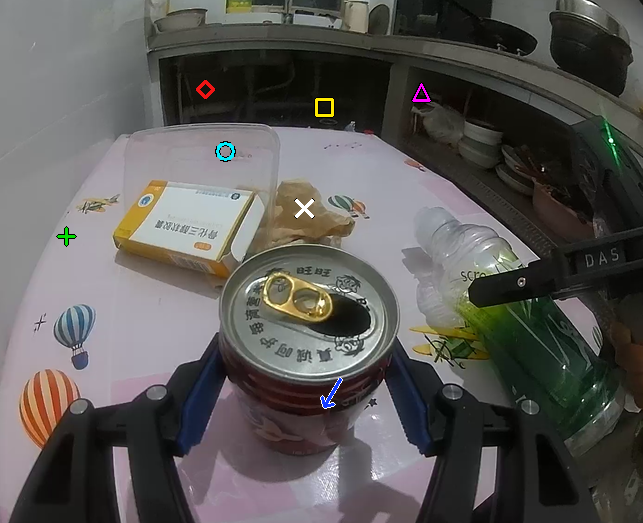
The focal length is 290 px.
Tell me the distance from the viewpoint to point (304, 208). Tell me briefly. Roughly 221 millimetres.
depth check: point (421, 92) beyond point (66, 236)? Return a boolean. true
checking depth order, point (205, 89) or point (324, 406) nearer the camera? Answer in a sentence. The closer one is point (324, 406).
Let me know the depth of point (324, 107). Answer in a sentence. I'd estimate 1407 millimetres.
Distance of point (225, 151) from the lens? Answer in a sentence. That's 213 millimetres.
